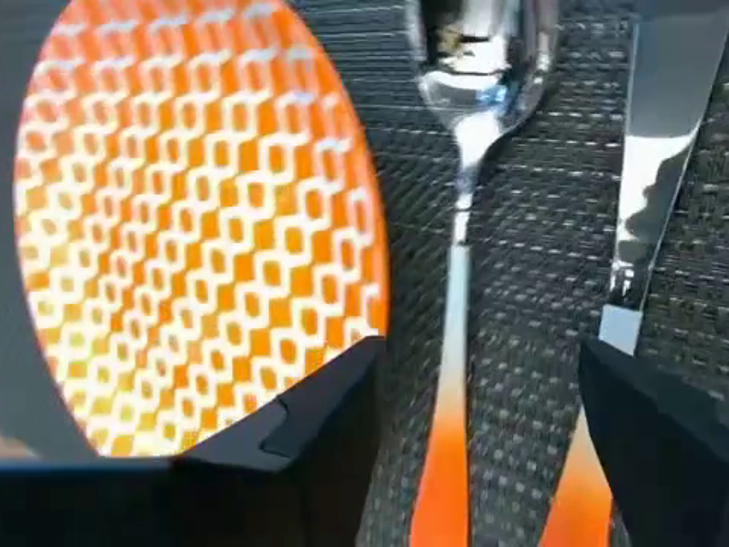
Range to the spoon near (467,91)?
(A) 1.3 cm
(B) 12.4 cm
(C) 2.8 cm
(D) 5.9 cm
(B)
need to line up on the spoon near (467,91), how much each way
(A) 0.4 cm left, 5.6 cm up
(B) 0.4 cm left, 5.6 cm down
(A)
